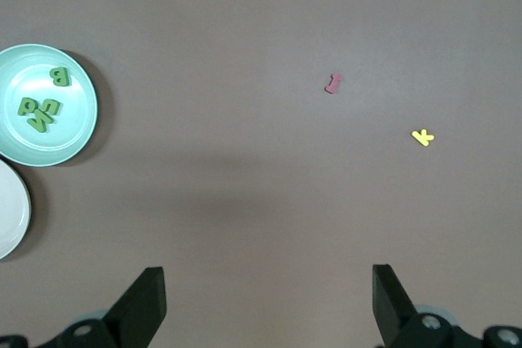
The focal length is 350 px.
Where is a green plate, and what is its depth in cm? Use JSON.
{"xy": [47, 99], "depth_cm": 58.3}
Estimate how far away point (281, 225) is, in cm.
61.2
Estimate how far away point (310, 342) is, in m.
0.63
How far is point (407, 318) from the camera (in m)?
0.11
